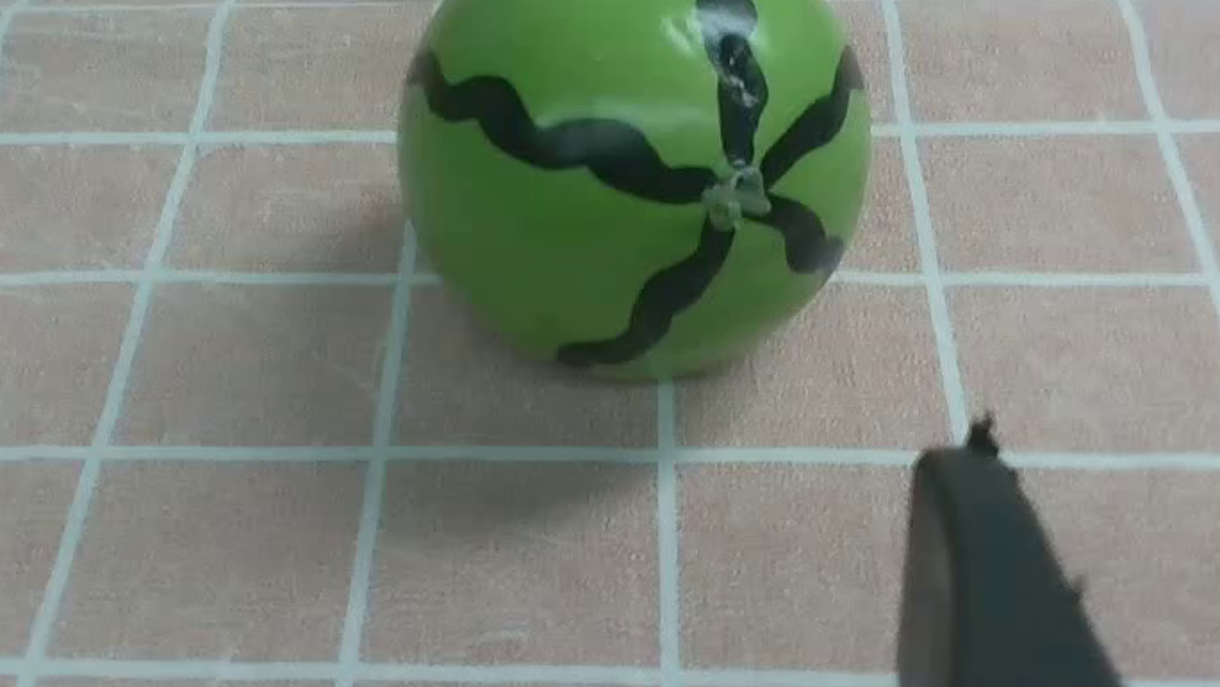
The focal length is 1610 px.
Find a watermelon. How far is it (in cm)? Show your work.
Location: (632, 145)
Endpoints: (409, 76), (862, 206)
Apparent size = sqrt((862 - 409)**2 + (206 - 76)**2) = 471 px
True size ~ 7.2 cm
Depth = focal length * true size / apparent size = 1610 * 7.2 / 471 = 24.6 cm
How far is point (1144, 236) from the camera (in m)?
0.293
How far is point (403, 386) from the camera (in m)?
0.280
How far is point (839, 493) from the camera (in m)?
0.258
